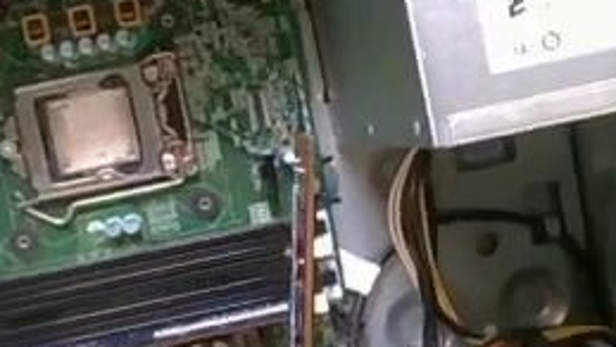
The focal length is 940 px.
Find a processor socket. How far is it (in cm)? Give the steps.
Position in the image: (110, 129)
Opposite edges: (12, 161), (186, 120)
Apparent size = sqrt((186 - 12)**2 + (161 - 120)**2) = 179 px
Real size ~ 7.1 cm
Depth = focal length * real size / apparent size = 940 * 7.1 / 179 = 37.3 cm
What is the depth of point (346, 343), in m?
0.391
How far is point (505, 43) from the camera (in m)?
0.241
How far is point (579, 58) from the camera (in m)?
0.243
